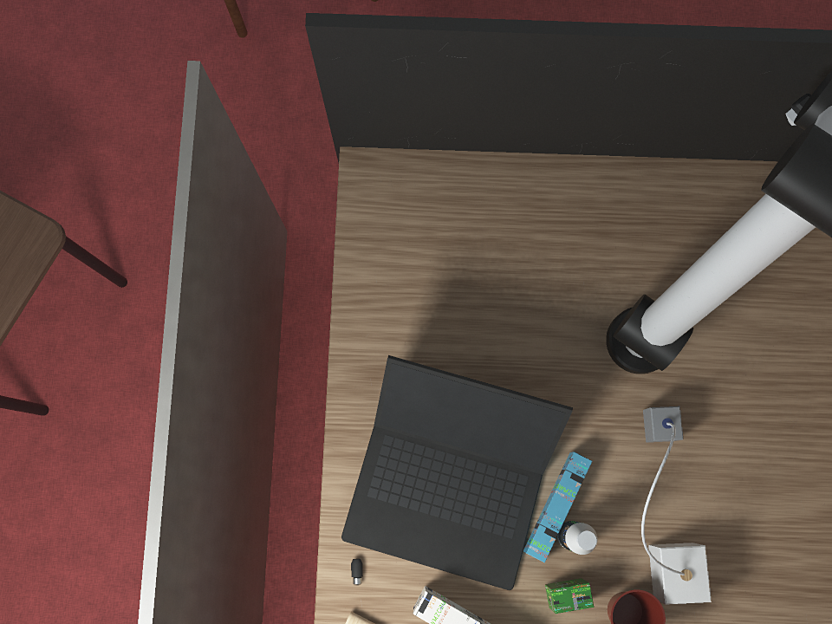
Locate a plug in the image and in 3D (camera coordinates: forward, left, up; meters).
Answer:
[356,571], at (1.573, 0.102, -0.447)

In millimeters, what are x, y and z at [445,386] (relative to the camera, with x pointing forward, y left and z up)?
(1504, -48, -123)

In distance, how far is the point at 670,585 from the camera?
1.512 meters

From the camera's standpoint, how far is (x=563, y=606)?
1506 mm

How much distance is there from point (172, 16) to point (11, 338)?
975mm

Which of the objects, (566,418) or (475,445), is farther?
(475,445)

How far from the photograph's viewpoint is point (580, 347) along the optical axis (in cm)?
166.5

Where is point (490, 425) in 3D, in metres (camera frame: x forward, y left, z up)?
(1.546, -0.127, -0.191)

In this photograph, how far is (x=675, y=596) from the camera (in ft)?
4.950

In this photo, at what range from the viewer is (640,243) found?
170.1cm

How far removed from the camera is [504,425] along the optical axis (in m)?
1.537

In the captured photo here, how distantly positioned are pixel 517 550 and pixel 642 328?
0.440 meters

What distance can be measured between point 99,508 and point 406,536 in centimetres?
104.7

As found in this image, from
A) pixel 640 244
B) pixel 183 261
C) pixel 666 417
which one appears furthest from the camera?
pixel 640 244

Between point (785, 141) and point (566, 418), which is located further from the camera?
point (785, 141)

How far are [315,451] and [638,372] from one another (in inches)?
38.38

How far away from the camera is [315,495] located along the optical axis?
2292mm

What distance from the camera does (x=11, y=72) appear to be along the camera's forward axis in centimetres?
250.3
